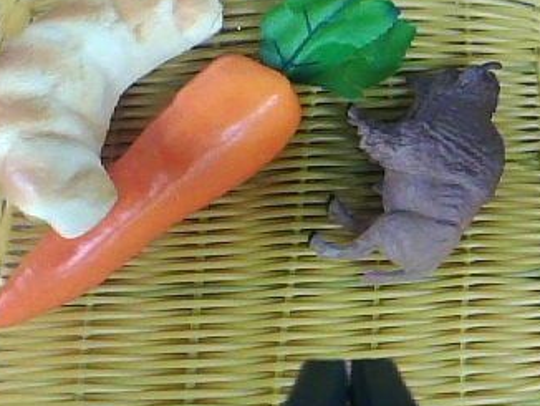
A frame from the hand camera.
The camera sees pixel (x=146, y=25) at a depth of 0.316 m.
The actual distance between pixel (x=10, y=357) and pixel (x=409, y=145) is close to 0.169 m.
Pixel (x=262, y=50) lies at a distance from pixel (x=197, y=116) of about 0.038 m.
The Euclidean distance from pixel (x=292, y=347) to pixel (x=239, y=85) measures 0.099 m.
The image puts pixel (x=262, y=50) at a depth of 0.317 m.
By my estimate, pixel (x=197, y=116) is 0.304 m from the camera.
